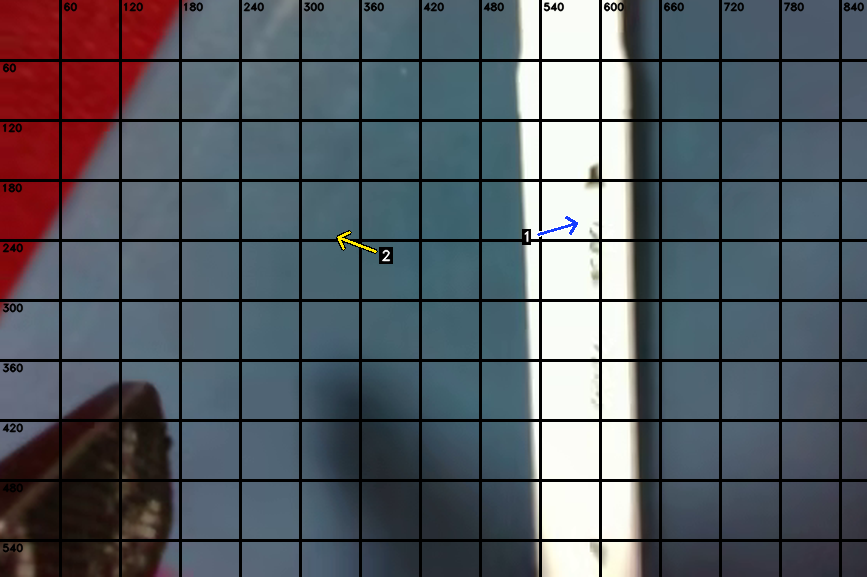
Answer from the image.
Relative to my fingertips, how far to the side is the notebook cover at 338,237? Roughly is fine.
Left: 29 mm.
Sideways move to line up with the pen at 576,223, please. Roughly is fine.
Right: 8 mm.
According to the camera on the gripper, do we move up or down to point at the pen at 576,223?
Up.
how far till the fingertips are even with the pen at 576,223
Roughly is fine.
Approximately 20 mm.
